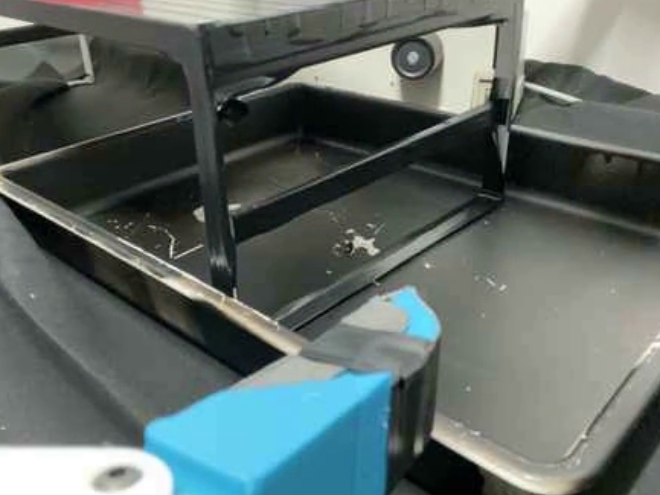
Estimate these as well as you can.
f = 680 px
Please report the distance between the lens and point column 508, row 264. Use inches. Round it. 16
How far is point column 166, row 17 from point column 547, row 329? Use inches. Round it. 9
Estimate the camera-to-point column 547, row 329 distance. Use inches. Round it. 13
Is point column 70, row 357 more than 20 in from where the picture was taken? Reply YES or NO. NO.
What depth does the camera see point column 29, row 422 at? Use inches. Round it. 11
